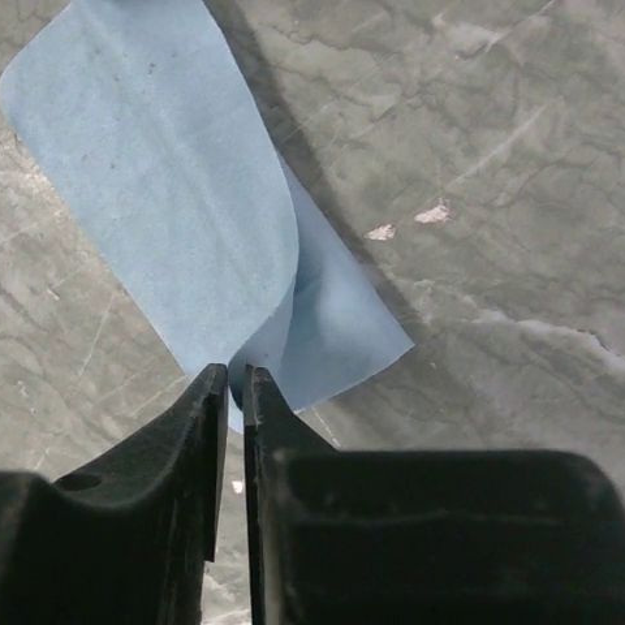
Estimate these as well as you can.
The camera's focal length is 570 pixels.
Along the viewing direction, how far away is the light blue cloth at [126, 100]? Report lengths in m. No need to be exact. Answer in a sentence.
I'd say 0.17 meters.
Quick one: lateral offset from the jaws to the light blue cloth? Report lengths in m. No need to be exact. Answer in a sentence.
I'd say 0.03 meters to the left.
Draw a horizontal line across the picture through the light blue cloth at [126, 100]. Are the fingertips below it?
Yes.
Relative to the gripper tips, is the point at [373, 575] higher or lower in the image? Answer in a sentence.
In the image, the point at [373, 575] appears lower than the gripper tips.
